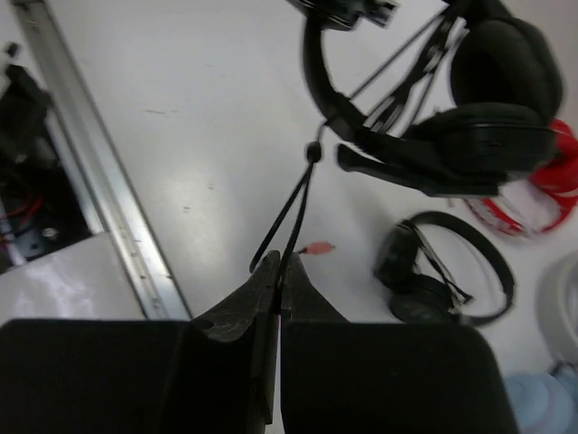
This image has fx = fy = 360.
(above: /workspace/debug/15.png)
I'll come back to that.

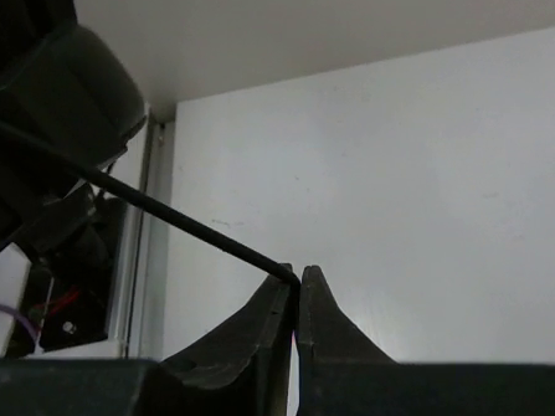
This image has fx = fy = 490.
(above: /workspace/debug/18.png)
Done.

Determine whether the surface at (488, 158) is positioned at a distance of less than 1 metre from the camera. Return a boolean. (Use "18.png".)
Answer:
True
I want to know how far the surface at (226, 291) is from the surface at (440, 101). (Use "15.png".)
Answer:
Roughly 0.454 metres.
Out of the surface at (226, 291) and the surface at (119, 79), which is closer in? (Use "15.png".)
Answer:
The surface at (226, 291).
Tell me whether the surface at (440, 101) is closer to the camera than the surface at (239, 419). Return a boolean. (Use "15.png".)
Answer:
False
